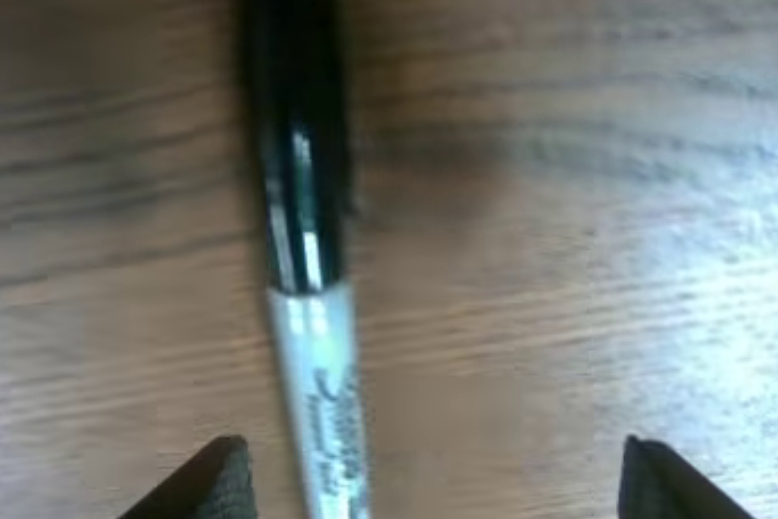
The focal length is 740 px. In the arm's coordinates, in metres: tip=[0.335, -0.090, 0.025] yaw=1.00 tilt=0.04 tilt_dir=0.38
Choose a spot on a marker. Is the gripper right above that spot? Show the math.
Marker: pixel (308, 342)
Where the gripper would land: (434, 316)
Gap right in the image ≈ -0.022 m
Gap up in the image ≈ -0.003 m
Image right, in the arm's axes = (cos(yaw), sin(yaw)) = (cos(1.00), sin(1.00)) = (0.540, 0.841)
Image up, in the arm's axes = (-sin(yaw), cos(yaw)) = (-0.841, 0.540)
Move = gap right × image right + gap up × image up = -0.022 × (0.540, 0.841) + (-0.003) × (-0.841, 0.540) = (-0.009, -0.020) m
New position = tip + move = (0.335, -0.090) + (-0.009, -0.020) = (0.326, -0.110) m
Length of the move = √((-0.009)² + (-0.020)²) = 0.022 m
Lined up (within 0.02 m)? 0.022 ≥ 0.02, so no
